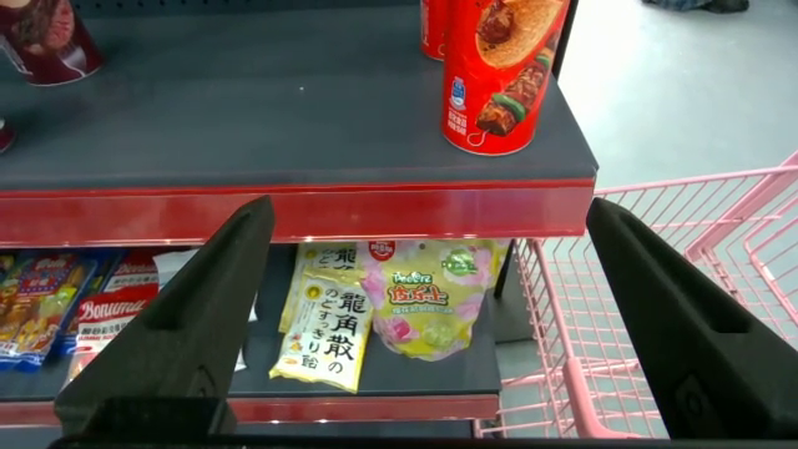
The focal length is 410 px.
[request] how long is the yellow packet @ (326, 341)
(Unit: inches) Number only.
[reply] 7.2
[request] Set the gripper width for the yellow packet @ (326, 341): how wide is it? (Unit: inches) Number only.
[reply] 4.8
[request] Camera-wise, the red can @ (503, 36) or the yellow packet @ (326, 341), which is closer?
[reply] red can
